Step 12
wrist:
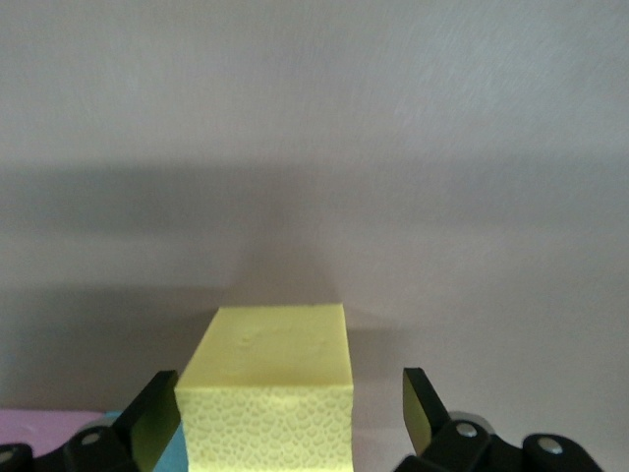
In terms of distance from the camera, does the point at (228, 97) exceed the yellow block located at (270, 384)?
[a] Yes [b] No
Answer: [a]
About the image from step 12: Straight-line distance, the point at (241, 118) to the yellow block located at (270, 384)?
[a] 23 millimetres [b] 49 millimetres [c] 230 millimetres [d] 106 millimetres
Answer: [d]
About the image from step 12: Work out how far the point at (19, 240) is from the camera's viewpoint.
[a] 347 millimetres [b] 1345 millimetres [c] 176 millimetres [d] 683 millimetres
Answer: [c]
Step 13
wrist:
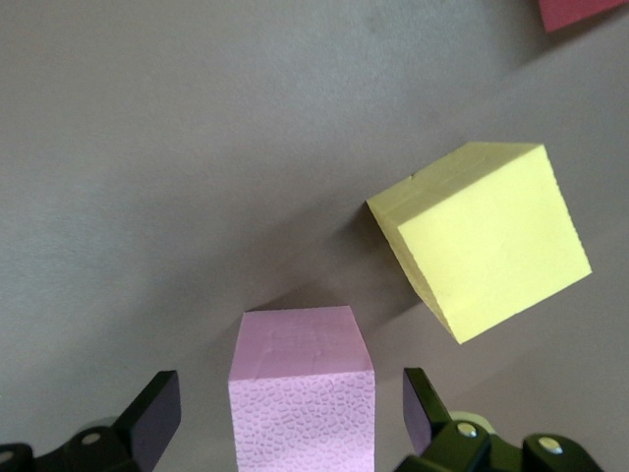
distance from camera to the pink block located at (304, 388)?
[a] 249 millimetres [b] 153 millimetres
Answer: [b]
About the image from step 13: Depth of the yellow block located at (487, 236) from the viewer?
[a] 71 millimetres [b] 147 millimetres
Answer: [b]
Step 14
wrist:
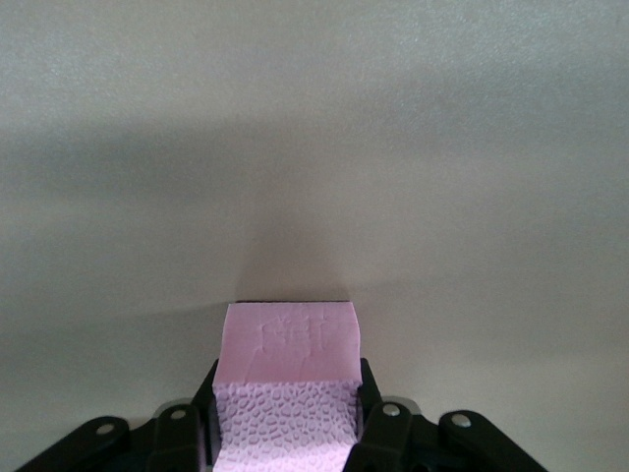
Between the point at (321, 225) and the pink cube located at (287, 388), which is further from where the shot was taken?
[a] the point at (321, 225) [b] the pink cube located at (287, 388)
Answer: [a]
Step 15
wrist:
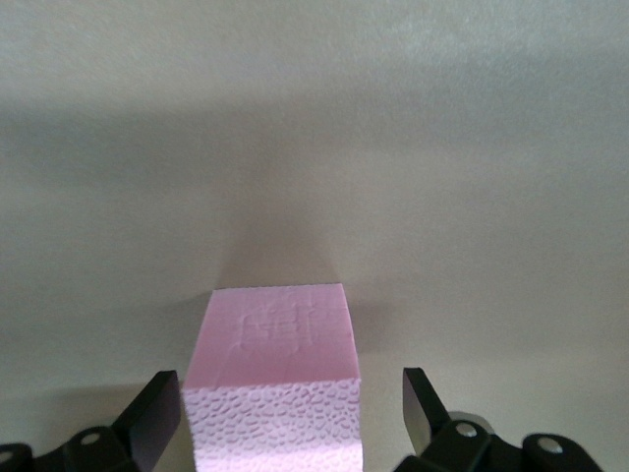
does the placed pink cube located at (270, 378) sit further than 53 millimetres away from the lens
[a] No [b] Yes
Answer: [b]
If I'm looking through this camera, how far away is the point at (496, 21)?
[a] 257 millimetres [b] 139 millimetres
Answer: [b]
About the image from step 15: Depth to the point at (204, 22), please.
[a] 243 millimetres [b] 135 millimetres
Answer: [b]
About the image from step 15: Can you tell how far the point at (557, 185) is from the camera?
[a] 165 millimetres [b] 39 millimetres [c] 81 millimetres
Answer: [a]
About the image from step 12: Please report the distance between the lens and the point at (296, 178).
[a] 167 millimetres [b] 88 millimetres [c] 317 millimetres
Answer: [a]
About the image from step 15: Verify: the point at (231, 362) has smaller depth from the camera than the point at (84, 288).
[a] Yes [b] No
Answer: [a]
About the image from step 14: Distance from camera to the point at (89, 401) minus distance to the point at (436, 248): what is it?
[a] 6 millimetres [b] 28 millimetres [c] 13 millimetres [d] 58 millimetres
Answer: [b]
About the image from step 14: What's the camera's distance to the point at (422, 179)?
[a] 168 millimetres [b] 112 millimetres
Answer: [a]
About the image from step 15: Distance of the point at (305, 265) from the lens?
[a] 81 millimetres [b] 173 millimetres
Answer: [b]
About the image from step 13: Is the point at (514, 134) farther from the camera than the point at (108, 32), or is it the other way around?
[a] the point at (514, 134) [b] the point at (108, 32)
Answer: [a]
